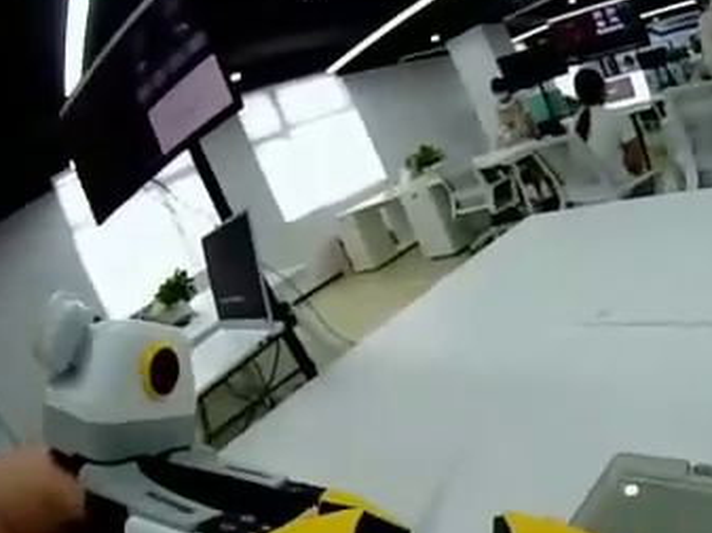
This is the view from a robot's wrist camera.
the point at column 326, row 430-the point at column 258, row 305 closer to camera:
The point at column 326, row 430
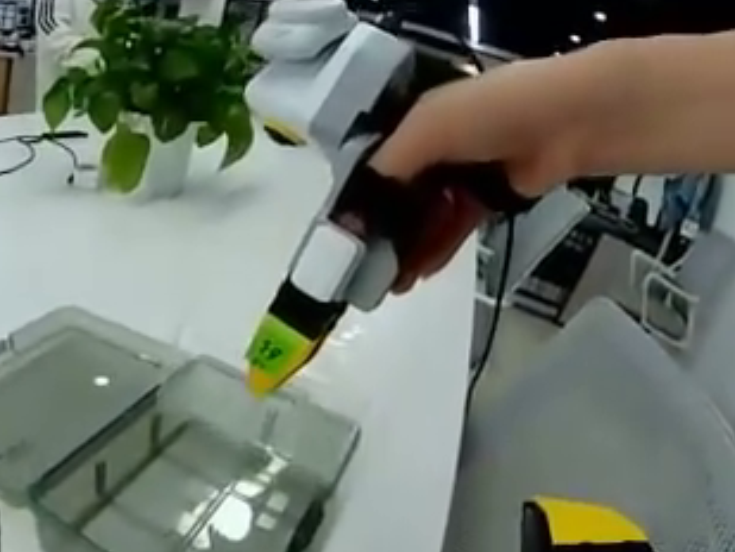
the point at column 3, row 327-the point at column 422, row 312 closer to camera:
The point at column 3, row 327
